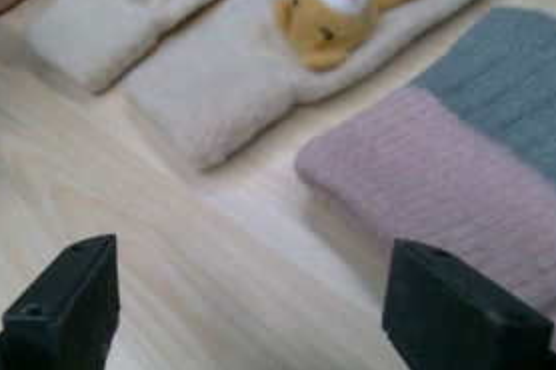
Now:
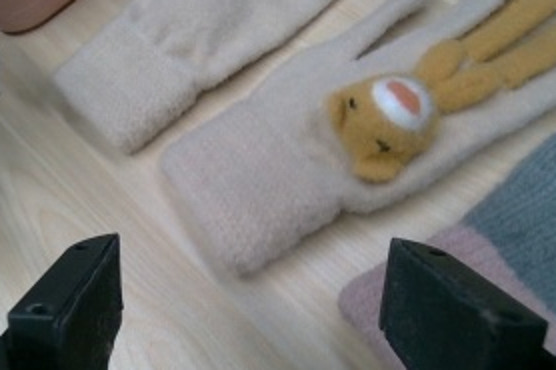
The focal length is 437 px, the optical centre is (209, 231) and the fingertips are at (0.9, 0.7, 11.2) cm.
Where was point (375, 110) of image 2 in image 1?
[316, 0]
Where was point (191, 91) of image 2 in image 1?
[151, 29]
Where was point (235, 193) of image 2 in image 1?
[193, 94]
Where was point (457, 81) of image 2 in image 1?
out of view
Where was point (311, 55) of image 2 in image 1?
out of view
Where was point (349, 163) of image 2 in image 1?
[297, 59]
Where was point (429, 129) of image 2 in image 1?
[367, 13]
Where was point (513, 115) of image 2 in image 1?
out of view
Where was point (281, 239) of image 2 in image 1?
[238, 126]
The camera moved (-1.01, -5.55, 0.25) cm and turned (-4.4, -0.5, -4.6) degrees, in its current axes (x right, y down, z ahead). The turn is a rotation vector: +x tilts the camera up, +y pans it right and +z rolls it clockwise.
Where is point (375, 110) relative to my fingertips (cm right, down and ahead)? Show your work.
In image 1: (316, 0)
Lens distortion: small
Corrected for the turn = (316, 0) rotated by (4.4, 0.5, 4.6) degrees = (345, -35)
Parallax in y = -35 - 110 = -145 px
Pixels from centre = -35 - 231 = -266 px
Depth = (focal length × move down - pixels from centre × move ahead) / parallax = (437 × (-5.55) - (-266) × 0.25) / (-145) = (-2425.35 - (-66.5)) / (-145) = -2358.85 / (-145) = 16.3 cm
Right of the camera = (x - centre x) × depth / focal length = (375 - 209) × 16.3 / 437 = 6.2 cm
Down from the camera = (y - centre y) × depth / focal length = (110 - 231) × 16.3 / 437 = -4.5 cm
Offset = (right, down, depth) - fingertips = (6.2, -4.5, 16.3) - (0.9, 0.7, 11.2) = (5.3, -5.2, 5.1) cm
Would closing now pinch that exact spot? no
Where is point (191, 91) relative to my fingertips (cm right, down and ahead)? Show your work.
In image 1: (151, 29)
Lens distortion: small
Corrected for the turn = (151, 29) rotated by (4.4, 0.5, 4.6) degrees = (171, -17)
Parallax in y = -17 - 91 = -108 px
Pixels from centre = -17 - 231 = -248 px
Depth = (focal length × move down - pixels from centre × move ahead) / parallax = (437 × (-5.55) - (-248) × 0.25) / (-108) = (-2425.35 - (-62)) / (-108) = -2363.35 / (-108) = 21.9 cm
Right of the camera = (x - centre x) × depth / focal length = (191 - 209) × 21.9 / 437 = -0.9 cm
Down from the camera = (y - centre y) × depth / focal length = (91 - 231) × 21.9 / 437 = -7.0 cm
Offset = (right, down, depth) - fingertips = (-0.9, -7.0, 21.9) - (0.9, 0.7, 11.2) = (-1.8, -7.7, 10.7) cm
Would closing now pinch that exact spot? no
